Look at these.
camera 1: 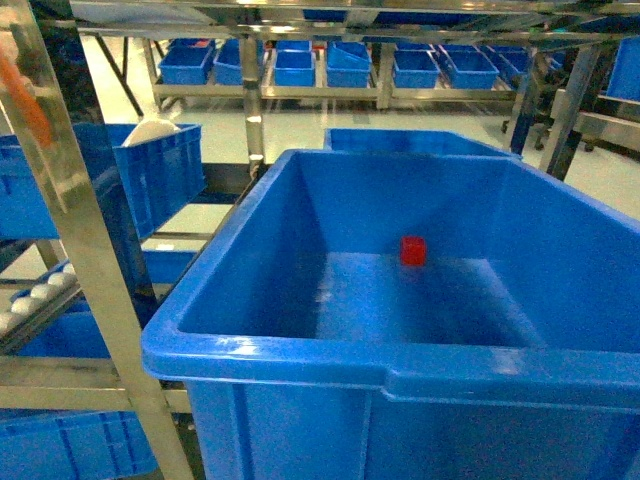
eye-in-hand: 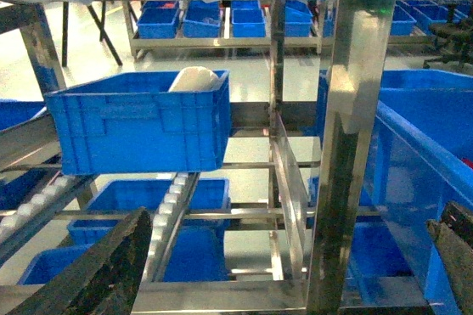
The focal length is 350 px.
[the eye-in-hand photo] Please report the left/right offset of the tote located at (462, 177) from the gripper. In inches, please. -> right: 6.0
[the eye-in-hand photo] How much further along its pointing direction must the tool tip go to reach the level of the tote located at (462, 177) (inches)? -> 6.0
